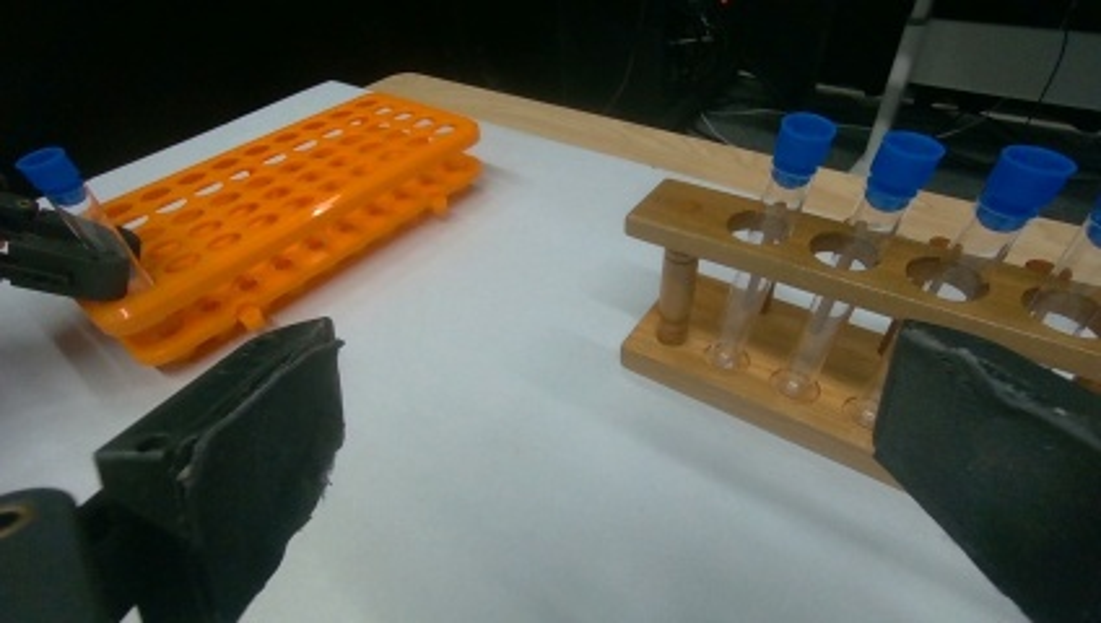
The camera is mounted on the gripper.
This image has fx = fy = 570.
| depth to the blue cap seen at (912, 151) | 157 millimetres |
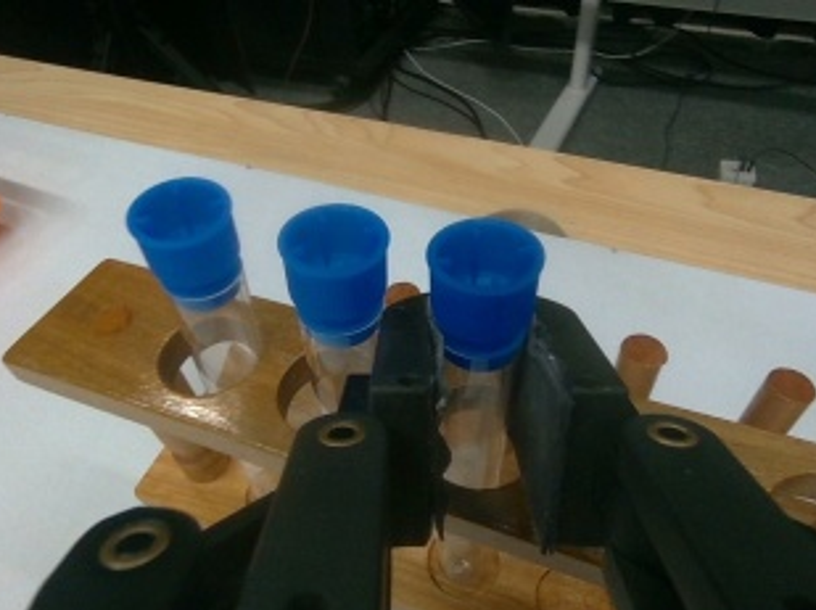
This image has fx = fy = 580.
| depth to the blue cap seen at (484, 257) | 76 millimetres |
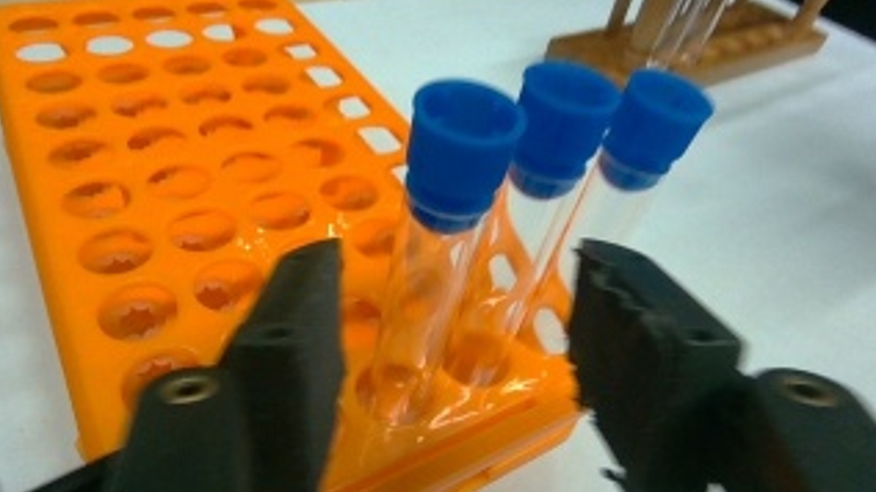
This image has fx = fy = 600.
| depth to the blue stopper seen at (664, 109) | 107 millimetres |
